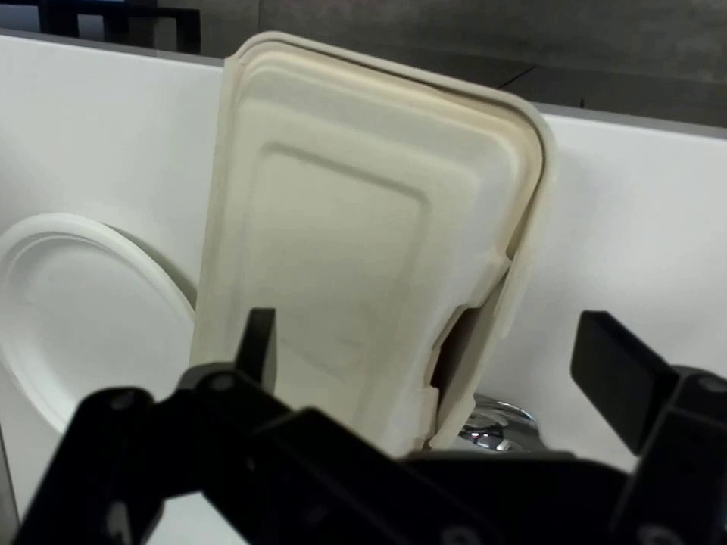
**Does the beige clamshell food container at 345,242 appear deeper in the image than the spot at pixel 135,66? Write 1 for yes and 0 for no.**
0

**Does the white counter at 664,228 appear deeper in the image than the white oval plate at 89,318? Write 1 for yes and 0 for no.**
0

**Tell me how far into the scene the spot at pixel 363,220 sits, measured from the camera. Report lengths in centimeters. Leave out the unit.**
23.1

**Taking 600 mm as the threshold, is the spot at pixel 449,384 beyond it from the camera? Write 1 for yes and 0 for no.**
0

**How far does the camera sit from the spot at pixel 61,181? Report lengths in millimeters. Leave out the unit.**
379

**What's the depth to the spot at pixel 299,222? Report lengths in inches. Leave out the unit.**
9.5

